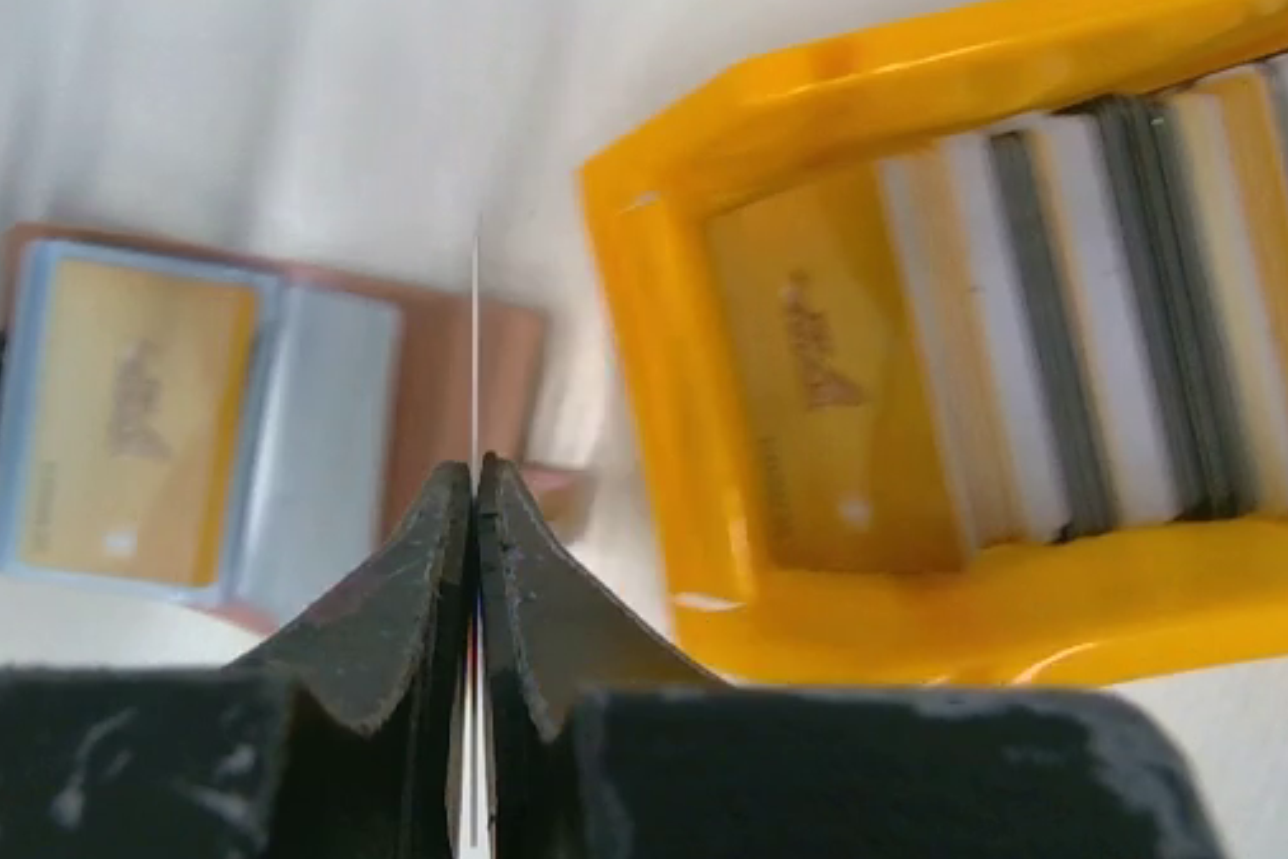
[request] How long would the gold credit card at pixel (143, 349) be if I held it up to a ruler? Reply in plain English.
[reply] Judging from the image, the gold credit card at pixel (143, 349) is about 85 millimeters long.
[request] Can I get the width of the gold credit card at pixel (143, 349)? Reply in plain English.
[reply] The span of the gold credit card at pixel (143, 349) from edge to edge is 55 millimeters.
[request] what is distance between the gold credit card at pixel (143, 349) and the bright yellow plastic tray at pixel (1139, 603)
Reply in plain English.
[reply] The estimated distance from the bright yellow plastic tray at pixel (1139, 603) to the gold credit card at pixel (143, 349) is 237 millimeters.
